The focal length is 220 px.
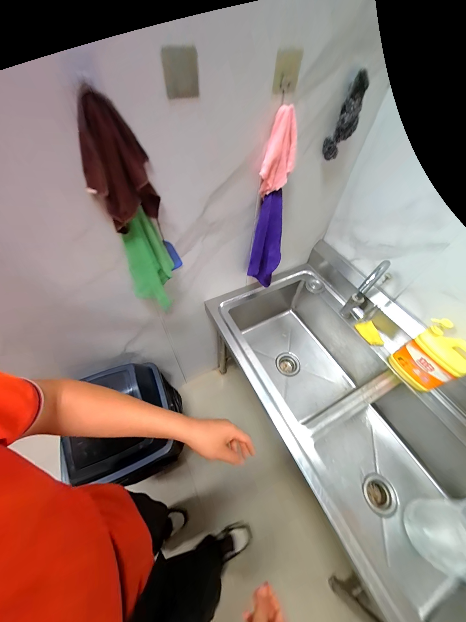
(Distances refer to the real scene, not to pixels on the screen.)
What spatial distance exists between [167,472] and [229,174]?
4.675 feet

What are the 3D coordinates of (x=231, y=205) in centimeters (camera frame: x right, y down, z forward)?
(-0.5, -32.2, 67.8)

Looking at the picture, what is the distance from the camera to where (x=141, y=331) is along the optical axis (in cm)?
90.1

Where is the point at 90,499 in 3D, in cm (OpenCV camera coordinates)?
(-25.5, 33.8, 40.1)

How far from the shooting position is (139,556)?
39.6 cm

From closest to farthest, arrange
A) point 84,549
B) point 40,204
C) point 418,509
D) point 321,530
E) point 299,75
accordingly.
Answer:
point 84,549
point 40,204
point 299,75
point 418,509
point 321,530

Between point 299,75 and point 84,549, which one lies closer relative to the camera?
point 84,549

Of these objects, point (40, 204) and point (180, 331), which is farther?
point (180, 331)

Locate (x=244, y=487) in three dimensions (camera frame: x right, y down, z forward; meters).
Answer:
(0.063, 0.934, 1.182)

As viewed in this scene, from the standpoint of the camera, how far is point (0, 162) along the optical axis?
0.352 meters

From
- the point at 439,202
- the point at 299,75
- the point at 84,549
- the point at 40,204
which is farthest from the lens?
the point at 439,202

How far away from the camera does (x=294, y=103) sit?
550 mm

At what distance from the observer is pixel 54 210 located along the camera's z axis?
1.526ft

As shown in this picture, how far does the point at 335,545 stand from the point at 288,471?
0.322m

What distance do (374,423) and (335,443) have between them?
0.202 m

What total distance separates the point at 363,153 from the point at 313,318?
67.0 cm

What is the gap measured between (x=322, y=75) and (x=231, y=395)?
1.465 m

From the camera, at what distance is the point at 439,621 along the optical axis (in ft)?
1.931

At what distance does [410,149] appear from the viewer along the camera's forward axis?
67.5cm

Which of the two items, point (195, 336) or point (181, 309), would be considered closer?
point (181, 309)

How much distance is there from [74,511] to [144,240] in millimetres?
514

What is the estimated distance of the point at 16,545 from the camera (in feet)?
0.718

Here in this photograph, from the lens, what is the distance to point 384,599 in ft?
1.563
